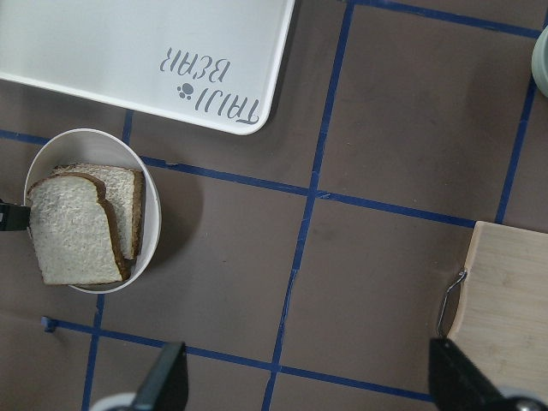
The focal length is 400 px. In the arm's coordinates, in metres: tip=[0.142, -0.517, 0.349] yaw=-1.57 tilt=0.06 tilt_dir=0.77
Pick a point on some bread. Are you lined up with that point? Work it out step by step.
Bread: pixel (73, 218)
Spot straight below the gripper: (297, 236)
Offset right in the picture: about -0.265 m
Offset up in the picture: about 0.031 m
Picture right, in the arm's axes = (cos(yaw), sin(yaw)) = (cos(-1.57), sin(-1.57)) = (0.001, -1.000)
Picture up, in the arm's axes = (-sin(yaw), cos(yaw)) = (1.000, 0.001)
Move = offset right * picture right + offset up * picture up = -0.265 * (0.001, -1.000) + 0.031 * (1.000, 0.001) = (0.031, 0.265) m
Goal = tip + move = (0.142, -0.517) + (0.031, 0.265) = (0.173, -0.252) m
Distance to move = sqrt(0.031^2 + 0.265^2) = 0.267 m
Lined up (within 0.02 m)? 0.267 >= 0.02, so no
